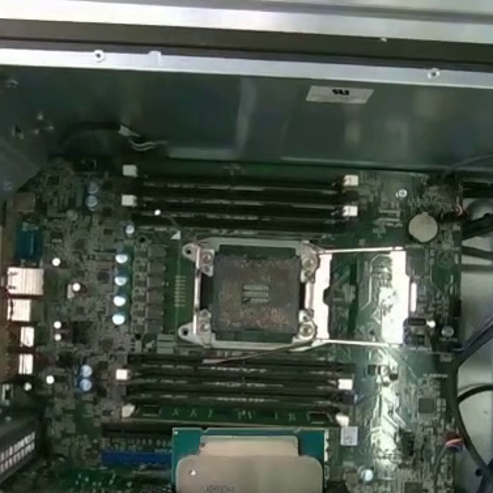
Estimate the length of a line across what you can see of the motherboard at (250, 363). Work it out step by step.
Actual size: about 29.0 cm
Edges: (16, 357), (443, 369)
Size in pixels = sqrt((443 - 16)^2 + (369 - 357)^2) = 427 px
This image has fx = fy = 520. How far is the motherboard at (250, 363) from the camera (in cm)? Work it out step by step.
Distance = focal length * actual size / size in pixels = 520 * 29.0 / 427 = 35.3 cm
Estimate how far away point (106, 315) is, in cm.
35.6
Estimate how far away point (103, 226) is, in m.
0.358
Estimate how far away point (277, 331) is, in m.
0.357
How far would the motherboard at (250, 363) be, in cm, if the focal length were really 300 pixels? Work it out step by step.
Distance = focal length * actual size / size in pixels = 300 * 29.0 / 427 = 20.4 cm
